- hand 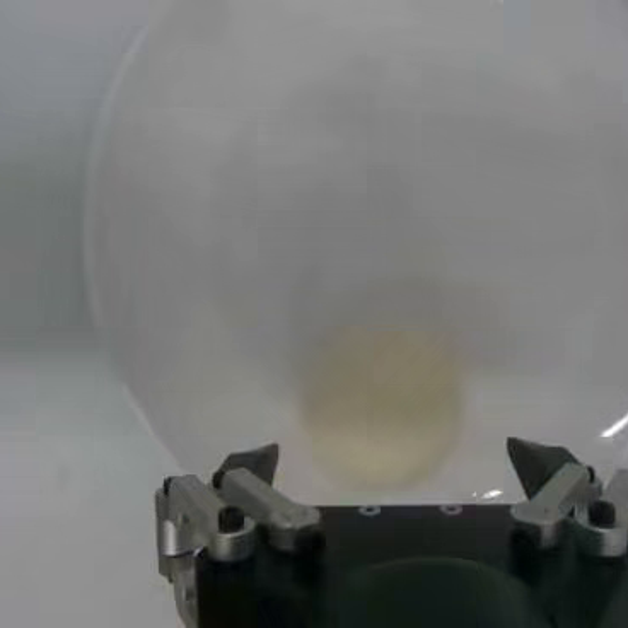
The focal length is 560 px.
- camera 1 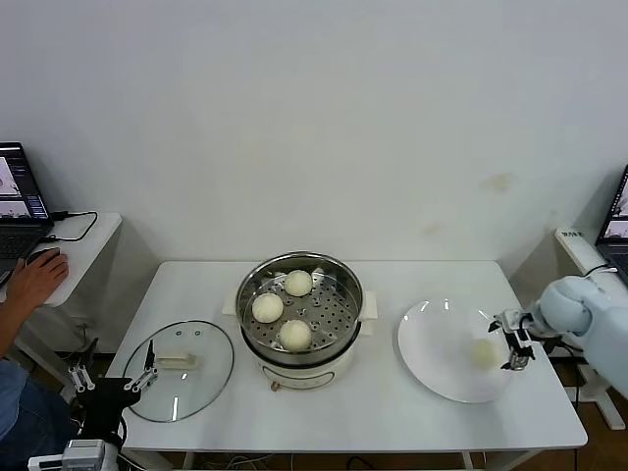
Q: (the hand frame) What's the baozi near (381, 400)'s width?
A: About 85 millimetres
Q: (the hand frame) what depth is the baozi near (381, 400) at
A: About 295 millimetres
